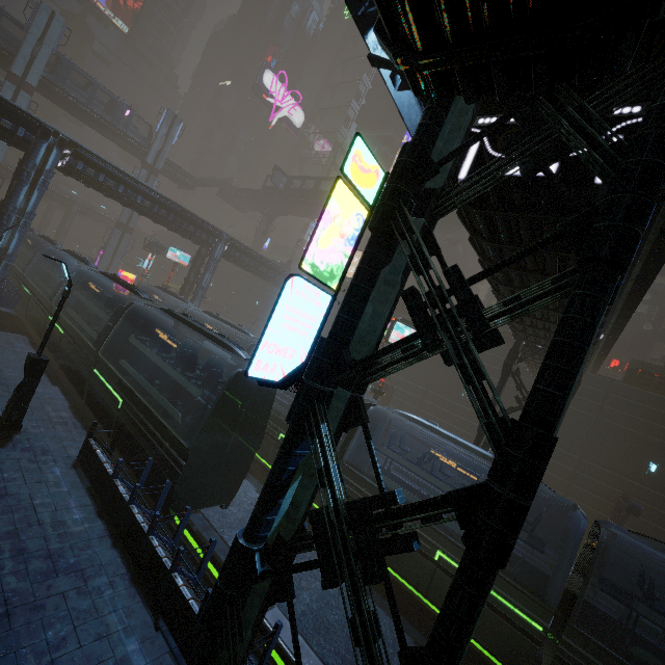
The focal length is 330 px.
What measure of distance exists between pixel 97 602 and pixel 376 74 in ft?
252

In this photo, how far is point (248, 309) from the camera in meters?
48.0

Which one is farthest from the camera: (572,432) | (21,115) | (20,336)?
(572,432)

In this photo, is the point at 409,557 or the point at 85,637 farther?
the point at 409,557

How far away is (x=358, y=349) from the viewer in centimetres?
531

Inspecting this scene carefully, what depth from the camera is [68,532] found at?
7949mm

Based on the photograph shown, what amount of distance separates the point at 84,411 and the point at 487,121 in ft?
62.3

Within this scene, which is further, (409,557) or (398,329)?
(398,329)

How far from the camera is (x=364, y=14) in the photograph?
6926 mm

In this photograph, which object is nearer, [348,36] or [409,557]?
[409,557]

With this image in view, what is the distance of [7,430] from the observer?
34.4ft

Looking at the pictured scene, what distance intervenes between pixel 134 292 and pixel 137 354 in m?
3.23

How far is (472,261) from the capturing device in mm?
50875

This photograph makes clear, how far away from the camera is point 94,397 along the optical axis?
45.3ft

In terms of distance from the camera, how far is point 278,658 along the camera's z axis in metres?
8.02

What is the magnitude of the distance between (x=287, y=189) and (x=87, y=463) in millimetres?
47620

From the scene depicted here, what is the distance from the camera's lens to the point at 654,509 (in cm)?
2103

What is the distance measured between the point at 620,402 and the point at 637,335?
12208 millimetres

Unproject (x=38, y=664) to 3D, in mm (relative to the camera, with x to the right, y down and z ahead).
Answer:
(-4766, 5390, 5398)

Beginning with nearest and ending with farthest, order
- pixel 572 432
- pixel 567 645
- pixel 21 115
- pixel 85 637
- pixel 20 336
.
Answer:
pixel 85 637 → pixel 567 645 → pixel 20 336 → pixel 21 115 → pixel 572 432

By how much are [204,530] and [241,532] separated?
23.6ft

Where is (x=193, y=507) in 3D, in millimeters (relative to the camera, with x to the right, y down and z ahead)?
(-4292, 5418, 10289)

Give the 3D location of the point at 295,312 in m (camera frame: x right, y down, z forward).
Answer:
(-0.45, -0.25, 4.05)
